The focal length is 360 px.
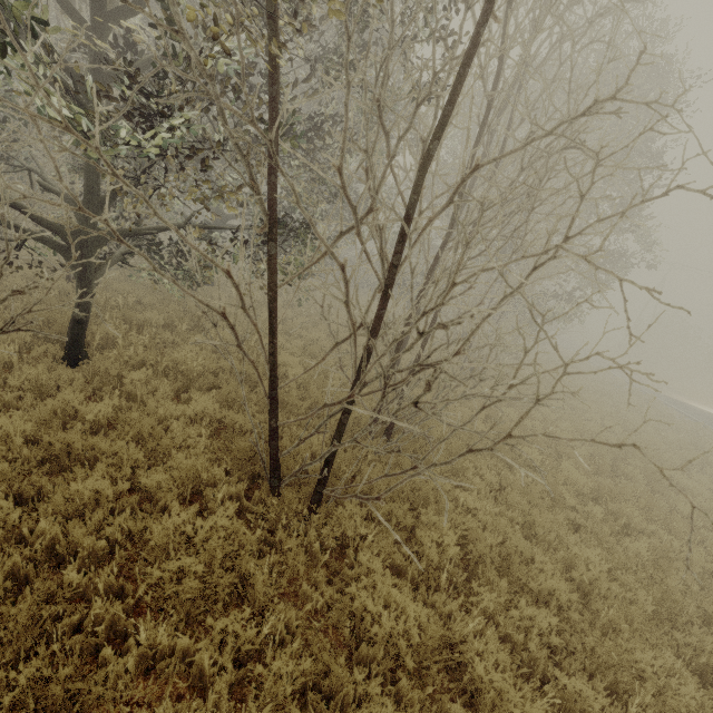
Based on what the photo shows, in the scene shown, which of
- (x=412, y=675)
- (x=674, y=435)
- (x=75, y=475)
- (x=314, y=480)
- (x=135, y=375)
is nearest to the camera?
(x=412, y=675)

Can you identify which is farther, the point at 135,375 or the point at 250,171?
the point at 135,375

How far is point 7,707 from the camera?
99.8 inches

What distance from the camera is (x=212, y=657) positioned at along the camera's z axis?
10.6ft

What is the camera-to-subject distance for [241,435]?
6297 mm

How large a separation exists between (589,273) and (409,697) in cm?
1961

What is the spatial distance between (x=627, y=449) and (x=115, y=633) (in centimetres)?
1337

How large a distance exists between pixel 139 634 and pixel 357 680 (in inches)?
79.4

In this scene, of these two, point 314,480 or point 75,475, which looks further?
point 314,480

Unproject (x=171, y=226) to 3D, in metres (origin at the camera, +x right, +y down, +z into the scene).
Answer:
(-1.60, -1.12, 3.07)

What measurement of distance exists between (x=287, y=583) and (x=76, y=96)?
6988 millimetres

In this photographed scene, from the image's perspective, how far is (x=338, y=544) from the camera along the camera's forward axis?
508cm

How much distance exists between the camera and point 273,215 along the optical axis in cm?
357

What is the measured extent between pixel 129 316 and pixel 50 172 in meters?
5.15

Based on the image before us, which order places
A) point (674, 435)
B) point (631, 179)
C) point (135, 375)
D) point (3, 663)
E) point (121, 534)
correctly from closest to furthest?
point (3, 663), point (121, 534), point (135, 375), point (631, 179), point (674, 435)

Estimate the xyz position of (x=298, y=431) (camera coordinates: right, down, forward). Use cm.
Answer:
(-113, 145, 689)

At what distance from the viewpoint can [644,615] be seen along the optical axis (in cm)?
465

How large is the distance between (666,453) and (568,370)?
34.3 ft

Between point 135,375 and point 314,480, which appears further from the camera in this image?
point 135,375

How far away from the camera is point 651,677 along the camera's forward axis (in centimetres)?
436

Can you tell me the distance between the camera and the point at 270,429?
4469 millimetres

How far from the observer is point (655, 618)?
5.21m

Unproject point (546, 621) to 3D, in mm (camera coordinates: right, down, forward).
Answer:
(2325, 3238, 4363)
